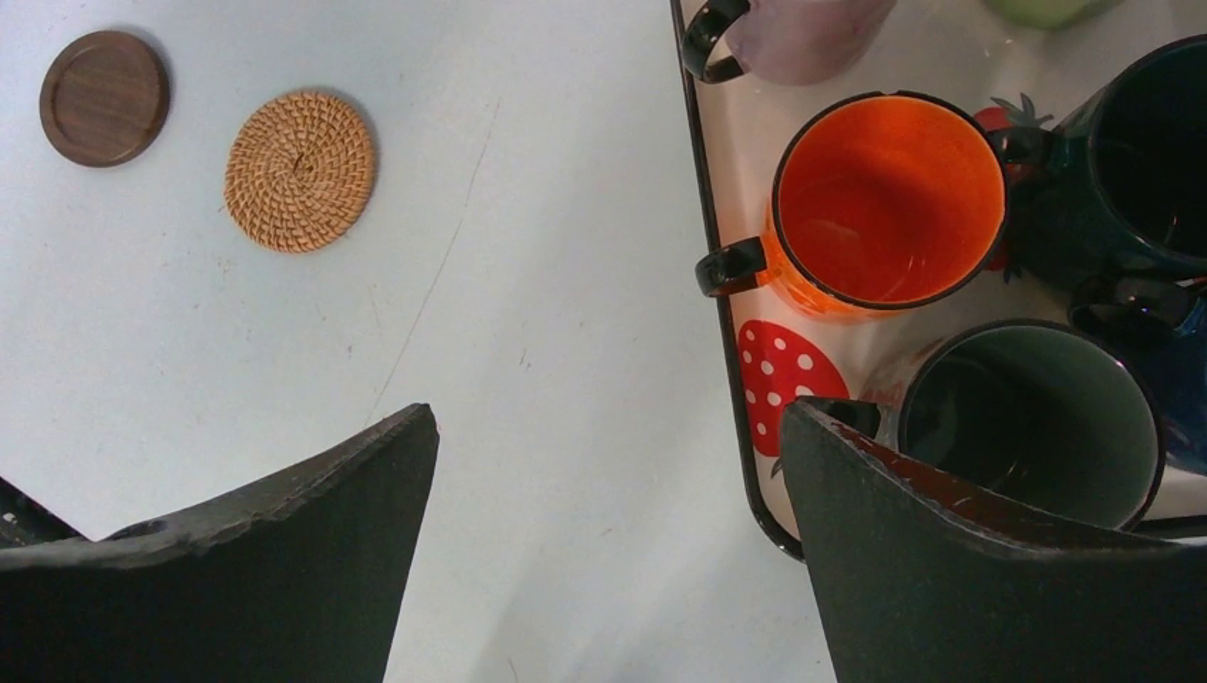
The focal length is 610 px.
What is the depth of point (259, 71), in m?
0.381
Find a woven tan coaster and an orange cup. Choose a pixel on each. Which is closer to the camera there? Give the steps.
Woven tan coaster: pixel (299, 167), depth ≈ 36.9 cm
Orange cup: pixel (886, 209), depth ≈ 31.0 cm
Comparison: 31.0 < 36.9
Closer to the camera: orange cup
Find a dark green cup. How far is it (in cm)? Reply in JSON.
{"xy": [1108, 205], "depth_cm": 22.4}
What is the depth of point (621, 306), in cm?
33.9
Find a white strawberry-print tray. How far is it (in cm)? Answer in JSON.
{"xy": [948, 53], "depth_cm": 32.2}
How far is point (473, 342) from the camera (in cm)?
34.9
